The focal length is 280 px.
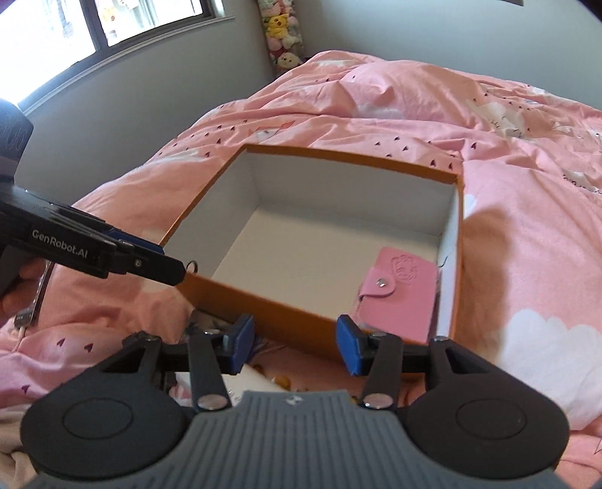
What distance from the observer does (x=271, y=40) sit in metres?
1.666

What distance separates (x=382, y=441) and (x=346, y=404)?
0.51 inches

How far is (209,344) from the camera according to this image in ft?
0.286

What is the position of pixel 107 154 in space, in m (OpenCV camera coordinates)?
(-0.971, -0.514, 1.157)

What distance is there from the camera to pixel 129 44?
102.6cm

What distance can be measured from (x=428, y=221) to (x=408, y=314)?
0.157 metres

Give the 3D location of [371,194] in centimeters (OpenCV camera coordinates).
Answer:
(10.2, -8.1, 36.8)

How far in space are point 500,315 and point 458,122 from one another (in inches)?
19.40

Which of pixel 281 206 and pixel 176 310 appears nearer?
pixel 176 310

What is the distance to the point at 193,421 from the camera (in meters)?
0.047

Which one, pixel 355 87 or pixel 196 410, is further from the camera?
pixel 355 87

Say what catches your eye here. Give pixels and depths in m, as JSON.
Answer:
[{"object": "pink wallet", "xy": [399, 286], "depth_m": 0.278}]

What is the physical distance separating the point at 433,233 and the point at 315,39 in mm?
2105

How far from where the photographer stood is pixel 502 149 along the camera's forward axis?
389 millimetres

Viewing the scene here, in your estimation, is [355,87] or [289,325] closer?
[289,325]

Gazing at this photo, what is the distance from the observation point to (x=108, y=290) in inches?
12.18

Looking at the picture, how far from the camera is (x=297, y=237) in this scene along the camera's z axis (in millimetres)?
407

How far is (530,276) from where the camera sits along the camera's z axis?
18.9 centimetres
